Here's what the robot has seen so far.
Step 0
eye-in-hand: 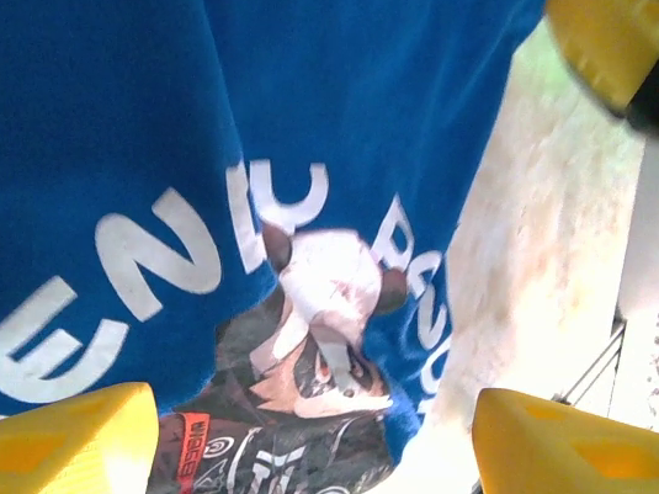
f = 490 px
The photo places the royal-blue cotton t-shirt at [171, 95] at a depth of 11.2 centimeters.
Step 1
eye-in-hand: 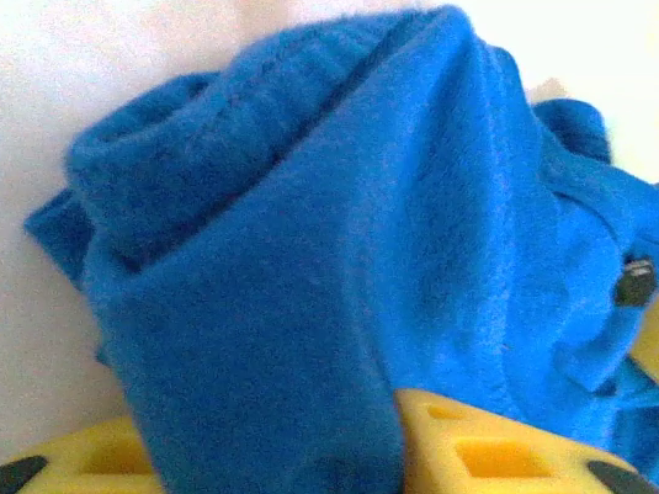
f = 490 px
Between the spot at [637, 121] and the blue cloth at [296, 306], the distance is 22.0 centimeters.
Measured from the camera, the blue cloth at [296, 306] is 6.3 centimeters away.
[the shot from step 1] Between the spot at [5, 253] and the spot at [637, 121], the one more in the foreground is the spot at [5, 253].
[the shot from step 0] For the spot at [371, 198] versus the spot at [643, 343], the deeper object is the spot at [643, 343].
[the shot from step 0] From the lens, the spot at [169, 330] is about 12.3 centimeters away.
